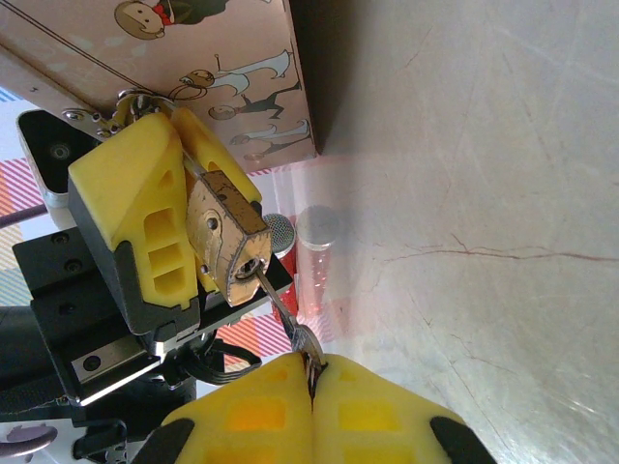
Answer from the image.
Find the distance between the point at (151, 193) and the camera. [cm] 10.5 centimetres
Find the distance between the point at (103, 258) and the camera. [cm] 11.6 centimetres
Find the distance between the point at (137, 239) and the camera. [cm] 10.8 centimetres
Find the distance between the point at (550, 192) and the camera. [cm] 6.4 centimetres
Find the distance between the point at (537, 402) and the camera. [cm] 7.7 centimetres
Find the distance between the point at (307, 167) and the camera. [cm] 29.0 centimetres
